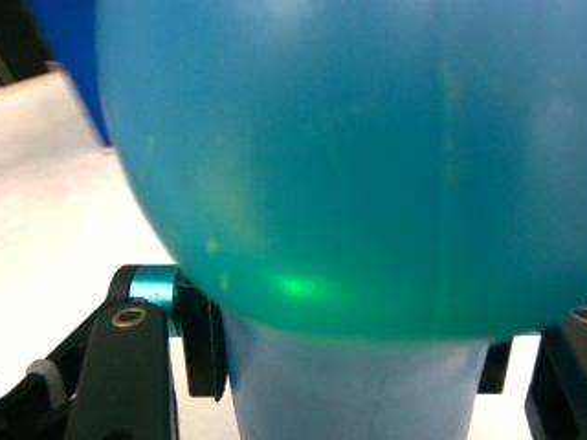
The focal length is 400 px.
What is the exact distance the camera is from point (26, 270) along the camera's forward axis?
0.279 metres

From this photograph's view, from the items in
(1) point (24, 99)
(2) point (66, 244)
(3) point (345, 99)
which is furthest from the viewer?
(1) point (24, 99)

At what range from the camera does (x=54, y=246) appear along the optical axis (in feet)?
0.964

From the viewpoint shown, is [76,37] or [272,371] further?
[76,37]

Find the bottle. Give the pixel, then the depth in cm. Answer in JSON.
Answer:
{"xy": [378, 165], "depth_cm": 4.4}

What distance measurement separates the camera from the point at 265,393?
0.076 meters

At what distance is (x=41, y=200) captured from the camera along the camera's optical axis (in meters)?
0.335

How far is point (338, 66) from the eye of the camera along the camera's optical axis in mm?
42

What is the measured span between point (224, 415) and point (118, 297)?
142mm

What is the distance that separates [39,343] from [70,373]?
0.203 m

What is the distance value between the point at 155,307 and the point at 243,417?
35 mm

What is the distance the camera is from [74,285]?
0.265 m

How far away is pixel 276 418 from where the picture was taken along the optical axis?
78 millimetres

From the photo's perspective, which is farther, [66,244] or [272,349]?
[66,244]

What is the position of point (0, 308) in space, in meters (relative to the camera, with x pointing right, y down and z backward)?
(-0.191, 0.058, -0.257)

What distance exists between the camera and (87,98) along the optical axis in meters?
0.347

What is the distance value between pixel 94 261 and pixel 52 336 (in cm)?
5.9

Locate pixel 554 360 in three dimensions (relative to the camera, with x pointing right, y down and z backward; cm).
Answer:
(4.4, 2.4, -6.7)
